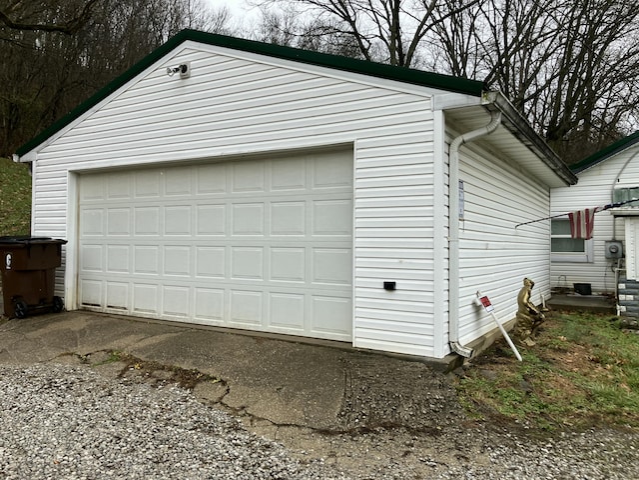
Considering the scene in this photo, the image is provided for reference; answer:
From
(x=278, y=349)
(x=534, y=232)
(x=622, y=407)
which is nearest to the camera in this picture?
(x=622, y=407)

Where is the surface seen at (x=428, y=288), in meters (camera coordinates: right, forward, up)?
(1.07, 4.41, -0.47)

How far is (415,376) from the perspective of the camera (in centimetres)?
405

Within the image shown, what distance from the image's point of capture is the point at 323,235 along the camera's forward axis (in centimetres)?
519

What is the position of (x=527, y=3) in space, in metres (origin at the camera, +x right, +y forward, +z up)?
(7.05, 15.30, 7.99)

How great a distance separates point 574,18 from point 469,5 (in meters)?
3.40

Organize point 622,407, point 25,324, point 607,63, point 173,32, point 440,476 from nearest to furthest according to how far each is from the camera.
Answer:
point 440,476, point 622,407, point 25,324, point 607,63, point 173,32

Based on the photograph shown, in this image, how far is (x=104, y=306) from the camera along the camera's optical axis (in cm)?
691

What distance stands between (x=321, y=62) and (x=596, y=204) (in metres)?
7.76

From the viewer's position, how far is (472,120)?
4773 millimetres

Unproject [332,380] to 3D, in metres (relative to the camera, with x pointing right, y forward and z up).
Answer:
(0.12, 4.06, -1.26)

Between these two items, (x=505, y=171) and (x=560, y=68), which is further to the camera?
(x=560, y=68)

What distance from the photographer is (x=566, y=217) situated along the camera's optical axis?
10.1 metres

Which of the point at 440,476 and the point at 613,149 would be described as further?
the point at 613,149

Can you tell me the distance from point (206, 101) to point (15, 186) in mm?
12822

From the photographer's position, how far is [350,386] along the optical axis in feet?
12.9

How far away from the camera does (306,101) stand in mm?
5125

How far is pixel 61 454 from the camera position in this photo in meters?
2.96

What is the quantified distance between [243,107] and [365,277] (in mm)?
2612

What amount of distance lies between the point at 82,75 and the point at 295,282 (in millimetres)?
18200

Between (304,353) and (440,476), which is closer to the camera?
(440,476)

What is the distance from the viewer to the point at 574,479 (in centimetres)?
276

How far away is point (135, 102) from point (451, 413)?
5.75m
